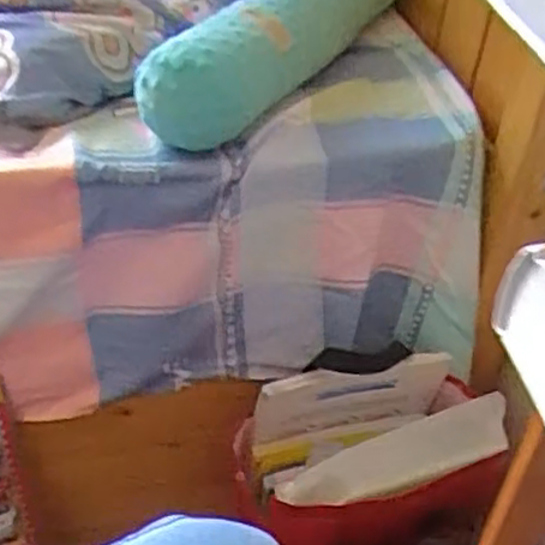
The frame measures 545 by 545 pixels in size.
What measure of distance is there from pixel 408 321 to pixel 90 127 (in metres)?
0.39

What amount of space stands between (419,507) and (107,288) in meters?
0.36

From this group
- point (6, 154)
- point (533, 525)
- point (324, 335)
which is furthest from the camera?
point (324, 335)

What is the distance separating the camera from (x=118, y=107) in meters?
0.82

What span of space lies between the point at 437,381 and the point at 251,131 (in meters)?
0.33

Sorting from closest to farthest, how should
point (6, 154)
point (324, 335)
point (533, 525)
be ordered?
1. point (533, 525)
2. point (6, 154)
3. point (324, 335)

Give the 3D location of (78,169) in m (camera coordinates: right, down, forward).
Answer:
(-0.174, -0.091, 0.742)

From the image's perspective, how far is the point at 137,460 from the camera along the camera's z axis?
0.92 meters

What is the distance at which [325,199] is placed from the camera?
799 millimetres

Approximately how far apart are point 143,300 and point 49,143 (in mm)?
172

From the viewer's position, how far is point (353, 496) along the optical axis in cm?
72.6

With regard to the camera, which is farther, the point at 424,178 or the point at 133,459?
the point at 133,459

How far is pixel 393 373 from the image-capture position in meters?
0.82

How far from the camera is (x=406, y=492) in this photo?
28.87 inches

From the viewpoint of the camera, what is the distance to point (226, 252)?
0.80 meters

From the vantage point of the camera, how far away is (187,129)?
0.74m

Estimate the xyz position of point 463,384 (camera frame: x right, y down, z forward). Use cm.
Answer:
(20.8, 12.2, 87.3)

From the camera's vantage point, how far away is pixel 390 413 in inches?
35.40

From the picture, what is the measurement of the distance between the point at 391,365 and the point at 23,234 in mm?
369

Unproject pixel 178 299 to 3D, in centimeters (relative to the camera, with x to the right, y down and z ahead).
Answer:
(-9.4, 2.7, 81.3)

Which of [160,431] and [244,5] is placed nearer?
[244,5]

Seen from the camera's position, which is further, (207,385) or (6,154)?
(207,385)

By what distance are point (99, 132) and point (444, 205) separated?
1.134 feet
